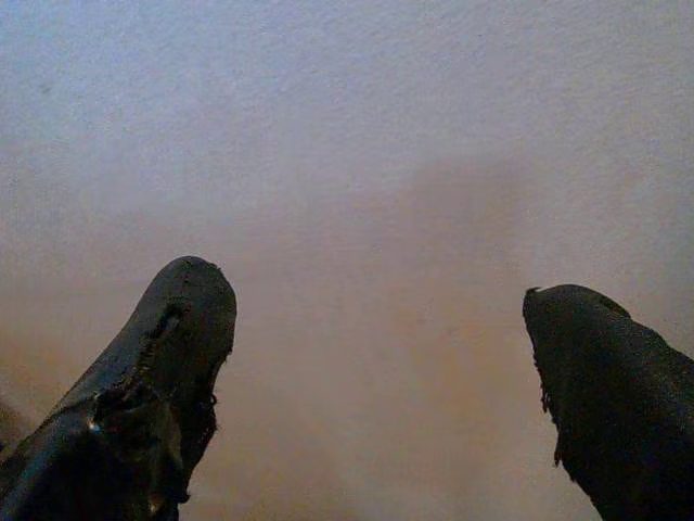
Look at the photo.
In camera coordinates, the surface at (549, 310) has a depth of 0.091 m.
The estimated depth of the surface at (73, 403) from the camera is 0.059 m.
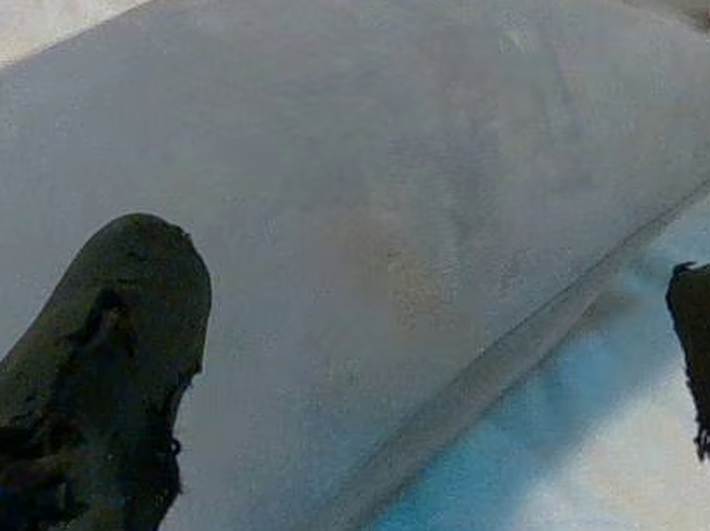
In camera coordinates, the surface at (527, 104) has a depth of 0.178 m.
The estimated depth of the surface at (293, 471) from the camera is 0.149 m.
